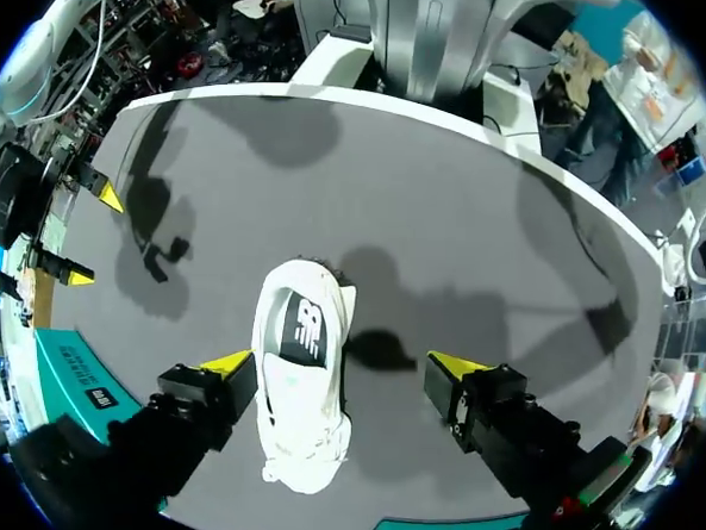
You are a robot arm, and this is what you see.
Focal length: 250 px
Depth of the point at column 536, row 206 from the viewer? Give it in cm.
30.7 cm.

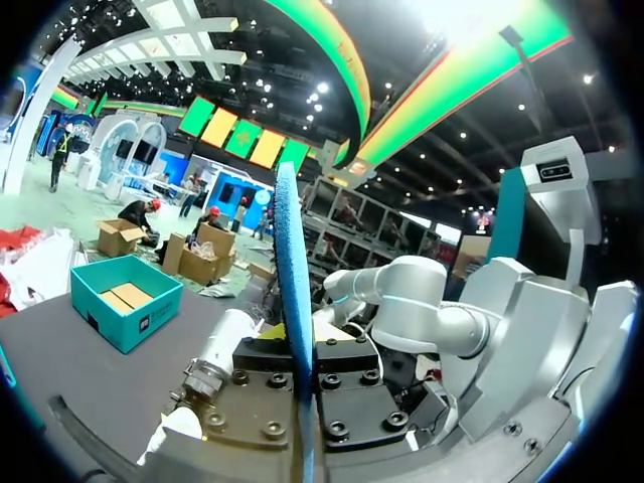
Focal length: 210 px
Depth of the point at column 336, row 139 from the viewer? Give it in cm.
692.0 cm.

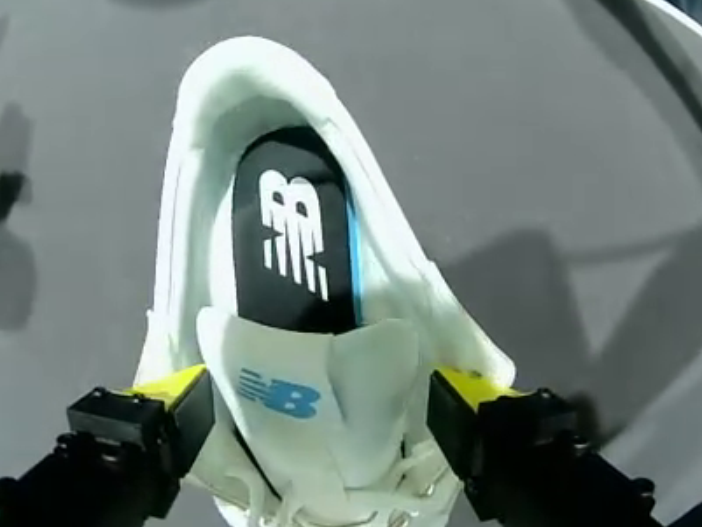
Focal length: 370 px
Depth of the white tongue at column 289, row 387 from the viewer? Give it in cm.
10.9 cm.

